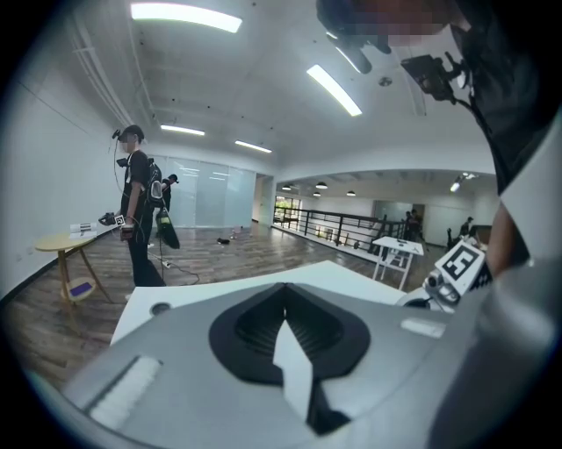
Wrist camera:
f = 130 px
- i need the depth for the spot at pixel (289, 163)
A) 4.83 meters
B) 2.86 meters
- A)
- Compute the depth of the spot at pixel (182, 150) in camera coordinates.
A) 1.69 meters
B) 3.30 meters
- B)
- Give an estimate of the distance between the spot at pixel (211, 194) and the spot at pixel (339, 121).
A) 1.47 meters
B) 0.85 meters
C) 2.53 meters
D) 4.37 meters
- D)
- camera to the spot at pixel (211, 194) distance pls
A) 8.48 meters
B) 4.08 meters
- B)
- What's the straight distance from the spot at pixel (326, 109) over to the spot at pixel (298, 184)?
A) 2.92 meters
B) 5.97 meters
- A)
- Guess how far the spot at pixel (182, 217) is from the lens.
A) 3.64 meters
B) 7.05 meters
- A)
